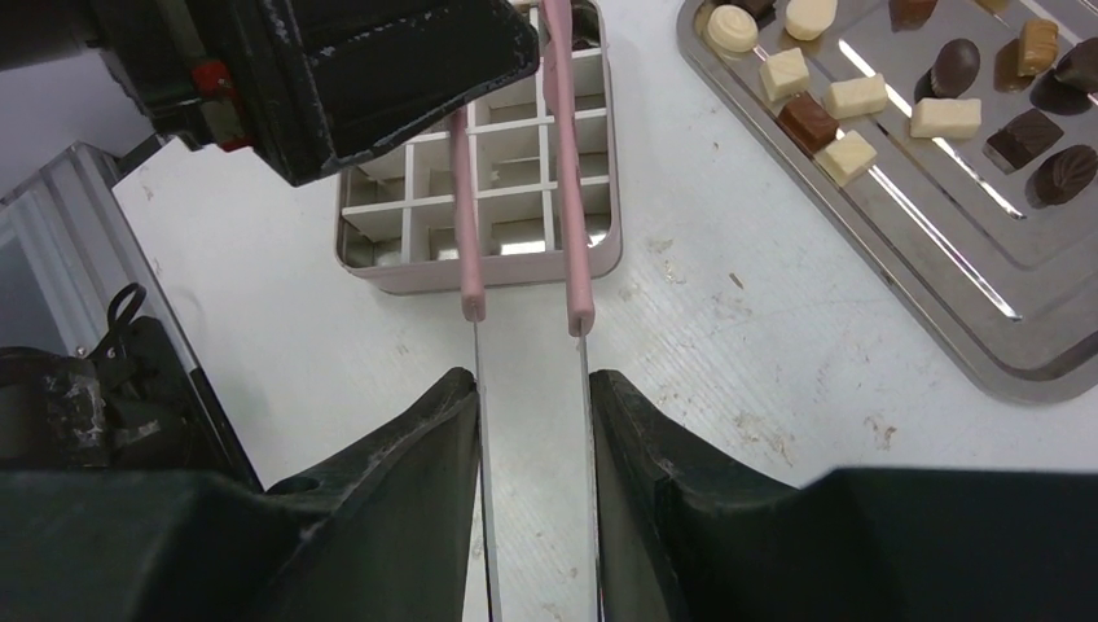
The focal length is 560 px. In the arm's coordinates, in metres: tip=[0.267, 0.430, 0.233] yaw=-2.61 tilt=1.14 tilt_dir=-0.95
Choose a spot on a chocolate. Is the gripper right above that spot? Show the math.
Chocolate: at (806, 122)
Spot straight below the gripper: (605, 425)
Error right in the picture ≈ 0.139 m
Error up in the picture ≈ 0.192 m
Picture right, in the arm's axes = (cos(yaw), sin(yaw)) = (cos(-2.61), sin(-2.61)) = (-0.862, -0.507)
Picture up, in the arm's axes = (-sin(yaw), cos(yaw)) = (0.507, -0.862)
Move = error right × picture right + error up × picture up = 0.139 × (-0.862, -0.507) + 0.192 × (0.507, -0.862) = (-0.022, -0.236) m
Goal = tip + move = (0.267, 0.430) + (-0.022, -0.236) = (0.245, 0.194) m
Distance to move = √((-0.022)² + (-0.236)²) = 0.237 m
Lined up (within 0.02 m)? 0.237 ≥ 0.02, so no
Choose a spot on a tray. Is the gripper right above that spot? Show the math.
Tray: at (985, 259)
Spot straight below the gripper: (605, 425)
Error right in the picture ≈ 0.235 m
Error up in the picture ≈ 0.096 m
Picture right, in the arm's axes = (cos(yaw), sin(yaw)) = (cos(-2.61), sin(-2.61)) = (-0.862, -0.507)
Picture up, in the arm's axes = (-sin(yaw), cos(yaw)) = (0.507, -0.862)
Move = error right × picture right + error up × picture up = 0.235 × (-0.862, -0.507) + 0.096 × (0.507, -0.862) = (-0.154, -0.202) m
Goal = tip + move = (0.267, 0.430) + (-0.154, -0.202) = (0.113, 0.228) m
Distance to move = √((-0.154)² + (-0.202)²) = 0.254 m
Lined up (within 0.02 m)? 0.254 ≥ 0.02, so no
